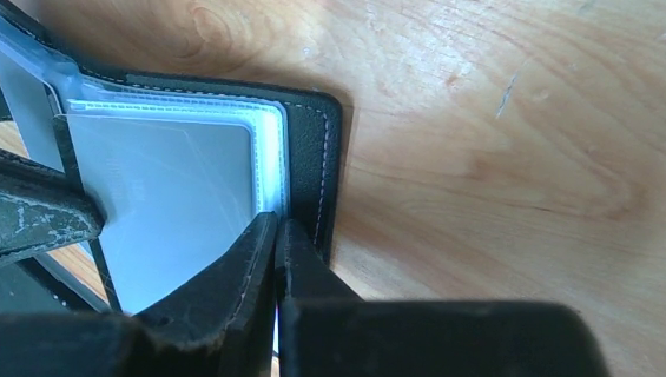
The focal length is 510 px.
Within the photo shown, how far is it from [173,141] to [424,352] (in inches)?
4.82

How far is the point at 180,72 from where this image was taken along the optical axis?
153mm

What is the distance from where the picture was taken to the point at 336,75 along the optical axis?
0.123 meters

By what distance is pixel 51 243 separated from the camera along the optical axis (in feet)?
0.500

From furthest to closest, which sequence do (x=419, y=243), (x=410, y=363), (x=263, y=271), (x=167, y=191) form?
(x=167, y=191) → (x=419, y=243) → (x=263, y=271) → (x=410, y=363)

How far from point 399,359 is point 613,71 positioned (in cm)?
8.2

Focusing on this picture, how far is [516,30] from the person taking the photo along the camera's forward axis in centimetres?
9.8

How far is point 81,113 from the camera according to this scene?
144 millimetres

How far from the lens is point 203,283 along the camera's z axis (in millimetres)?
93

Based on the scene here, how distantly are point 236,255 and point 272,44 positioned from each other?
5.6 centimetres

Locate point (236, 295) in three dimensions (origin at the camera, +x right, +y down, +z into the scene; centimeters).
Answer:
(-1.7, 1.8, 8.8)

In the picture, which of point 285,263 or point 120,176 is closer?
point 285,263

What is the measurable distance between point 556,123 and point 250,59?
78 millimetres

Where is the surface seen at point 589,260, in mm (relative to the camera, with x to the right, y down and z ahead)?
(53, 15, 110)

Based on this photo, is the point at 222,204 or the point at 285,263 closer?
the point at 285,263

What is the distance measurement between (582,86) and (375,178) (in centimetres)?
5.2

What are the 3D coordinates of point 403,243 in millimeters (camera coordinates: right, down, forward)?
(18, 14, 134)

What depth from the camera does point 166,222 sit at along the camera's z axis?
16.1 cm

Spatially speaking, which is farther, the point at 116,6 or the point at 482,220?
the point at 116,6

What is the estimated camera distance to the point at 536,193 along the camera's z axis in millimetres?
110

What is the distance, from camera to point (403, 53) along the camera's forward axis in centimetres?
11.2

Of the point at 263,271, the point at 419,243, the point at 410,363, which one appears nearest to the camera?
the point at 410,363

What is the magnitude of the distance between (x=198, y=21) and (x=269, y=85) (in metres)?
0.032
